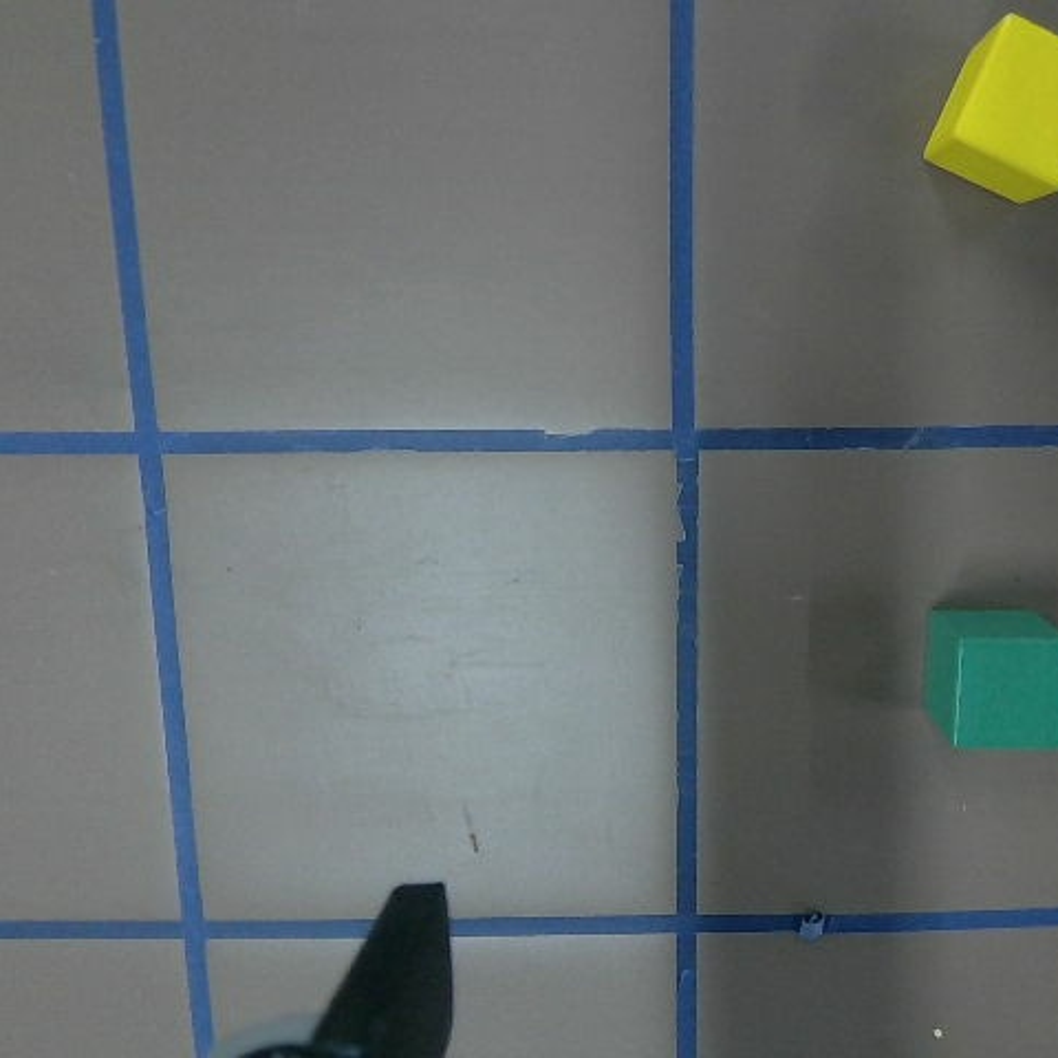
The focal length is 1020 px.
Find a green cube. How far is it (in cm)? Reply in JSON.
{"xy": [999, 662], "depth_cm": 42.8}
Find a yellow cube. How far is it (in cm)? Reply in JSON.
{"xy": [1028, 98], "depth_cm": 38.5}
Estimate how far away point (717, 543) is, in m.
0.47
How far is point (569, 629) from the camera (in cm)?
47.3
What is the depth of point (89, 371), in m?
0.45
